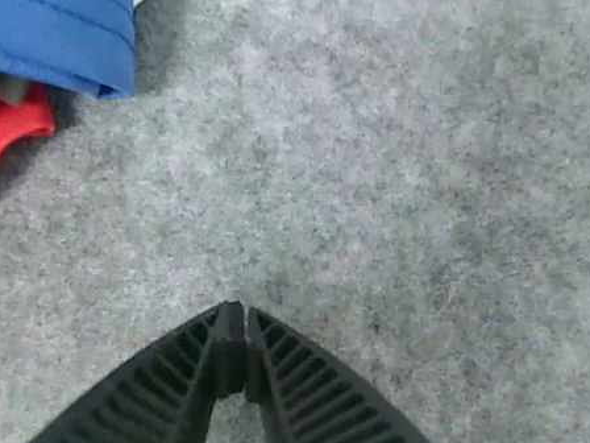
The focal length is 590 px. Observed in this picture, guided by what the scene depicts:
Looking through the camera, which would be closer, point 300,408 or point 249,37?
point 300,408

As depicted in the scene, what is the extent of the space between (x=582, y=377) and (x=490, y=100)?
0.071 meters

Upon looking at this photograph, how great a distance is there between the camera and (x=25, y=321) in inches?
5.37

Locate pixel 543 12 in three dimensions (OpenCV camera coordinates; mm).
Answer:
(65, -55, 157)

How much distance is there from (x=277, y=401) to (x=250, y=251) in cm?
5.1

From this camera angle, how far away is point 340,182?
146 millimetres

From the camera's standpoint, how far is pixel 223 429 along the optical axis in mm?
134

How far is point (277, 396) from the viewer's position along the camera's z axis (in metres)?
0.099

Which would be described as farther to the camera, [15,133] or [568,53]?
[568,53]

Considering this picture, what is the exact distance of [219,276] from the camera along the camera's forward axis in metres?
0.141

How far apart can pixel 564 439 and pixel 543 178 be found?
62 millimetres

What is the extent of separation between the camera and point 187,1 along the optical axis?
5.98 inches

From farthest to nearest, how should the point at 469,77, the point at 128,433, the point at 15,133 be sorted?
1. the point at 469,77
2. the point at 15,133
3. the point at 128,433

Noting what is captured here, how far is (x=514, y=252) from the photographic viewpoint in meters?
0.146

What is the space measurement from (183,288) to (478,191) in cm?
7.6

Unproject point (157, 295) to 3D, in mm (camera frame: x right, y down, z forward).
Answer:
(-32, 18, 139)

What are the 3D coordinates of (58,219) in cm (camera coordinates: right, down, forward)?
(-5.6, 0.0, 14.1)

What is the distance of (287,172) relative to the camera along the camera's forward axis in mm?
146

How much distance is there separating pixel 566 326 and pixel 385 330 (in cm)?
4.4

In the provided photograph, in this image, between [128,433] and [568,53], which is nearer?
[128,433]

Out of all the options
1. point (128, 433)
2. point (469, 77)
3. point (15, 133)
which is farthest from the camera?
point (469, 77)

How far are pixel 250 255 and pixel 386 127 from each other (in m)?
0.047

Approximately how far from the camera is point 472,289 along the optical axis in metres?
0.144
